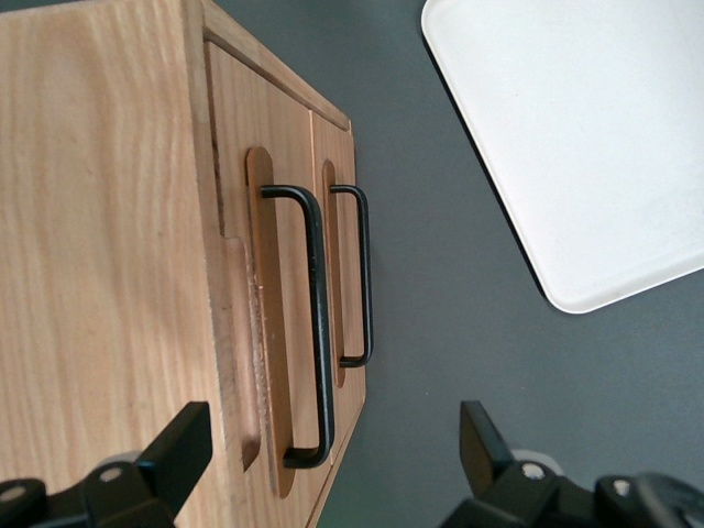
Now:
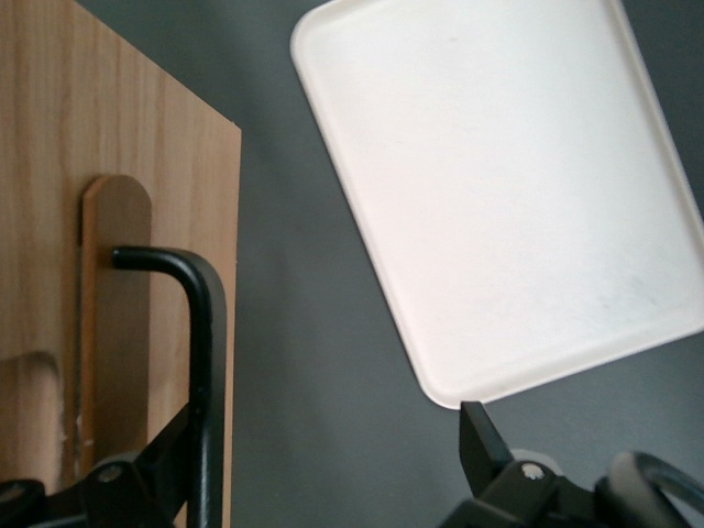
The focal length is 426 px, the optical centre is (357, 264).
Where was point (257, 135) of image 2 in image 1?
[394, 101]
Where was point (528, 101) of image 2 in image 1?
[634, 43]
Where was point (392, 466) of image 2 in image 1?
[522, 365]
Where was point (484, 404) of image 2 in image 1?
[600, 309]
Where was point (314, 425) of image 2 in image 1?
[455, 335]
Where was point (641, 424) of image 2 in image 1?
out of view
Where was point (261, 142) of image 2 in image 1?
[397, 106]
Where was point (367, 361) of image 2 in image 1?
[498, 280]
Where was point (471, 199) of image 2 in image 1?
[583, 136]
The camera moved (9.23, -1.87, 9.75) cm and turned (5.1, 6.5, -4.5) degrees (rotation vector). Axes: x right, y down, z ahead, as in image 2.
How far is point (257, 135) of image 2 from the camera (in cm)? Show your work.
Same point in image 1: (394, 101)
Lens distortion: small
With the camera's turn undone = (394, 101) rotated by (-5.1, -6.5, 4.5) degrees = (356, 145)
Parallax in x = 356 - 257 = 99 px
Pixels from centre = 356 - 357 = -1 px
Depth = (focal length * move right - pixels from centre * move ahead) / parallax = (426 * 9.23 - (-1) * 9.75) / 99 = (3931.98 - (-9.75)) / 99 = 3941.73 / 99 = 39.8 cm
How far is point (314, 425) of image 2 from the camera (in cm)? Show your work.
Same point in image 1: (455, 335)
Lens distortion: small
With the camera's turn undone = (455, 335) rotated by (-5.1, -6.5, 4.5) degrees = (399, 379)
Parallax in x = 399 - 314 = 85 px
Pixels from centre = 399 - 357 = 42 px
Depth = (focal length * move right - pixels from centre * move ahead) / parallax = (426 * 9.23 - 42 * 9.75) / 85 = (3931.98 - 409.5) / 85 = 3522.48 / 85 = 41.4 cm
